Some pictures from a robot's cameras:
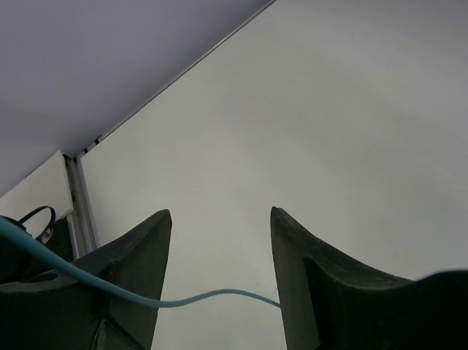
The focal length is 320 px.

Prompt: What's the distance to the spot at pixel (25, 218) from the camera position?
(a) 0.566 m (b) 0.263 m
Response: (a)

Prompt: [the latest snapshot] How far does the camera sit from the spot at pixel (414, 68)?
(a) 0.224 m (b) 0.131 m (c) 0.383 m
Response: (c)

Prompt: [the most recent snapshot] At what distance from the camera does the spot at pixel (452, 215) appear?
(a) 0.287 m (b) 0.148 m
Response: (a)

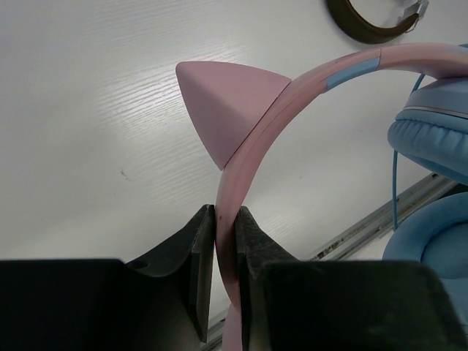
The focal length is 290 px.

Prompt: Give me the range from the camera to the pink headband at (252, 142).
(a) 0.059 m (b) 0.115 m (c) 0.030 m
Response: (b)

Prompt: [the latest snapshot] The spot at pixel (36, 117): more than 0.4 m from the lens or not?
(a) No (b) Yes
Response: (a)

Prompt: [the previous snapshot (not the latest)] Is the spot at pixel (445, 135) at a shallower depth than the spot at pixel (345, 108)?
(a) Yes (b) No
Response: (a)

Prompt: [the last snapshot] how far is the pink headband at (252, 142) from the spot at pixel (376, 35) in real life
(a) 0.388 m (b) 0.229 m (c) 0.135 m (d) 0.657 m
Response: (a)

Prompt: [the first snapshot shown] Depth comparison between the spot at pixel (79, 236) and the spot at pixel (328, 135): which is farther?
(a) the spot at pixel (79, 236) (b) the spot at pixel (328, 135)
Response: (a)

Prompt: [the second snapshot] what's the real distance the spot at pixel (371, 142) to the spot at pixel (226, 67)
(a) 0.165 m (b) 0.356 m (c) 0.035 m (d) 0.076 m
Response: (b)

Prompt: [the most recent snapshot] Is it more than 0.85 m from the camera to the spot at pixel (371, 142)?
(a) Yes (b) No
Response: (b)

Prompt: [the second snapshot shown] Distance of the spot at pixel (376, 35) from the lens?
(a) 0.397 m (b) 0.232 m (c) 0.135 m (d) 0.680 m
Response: (a)

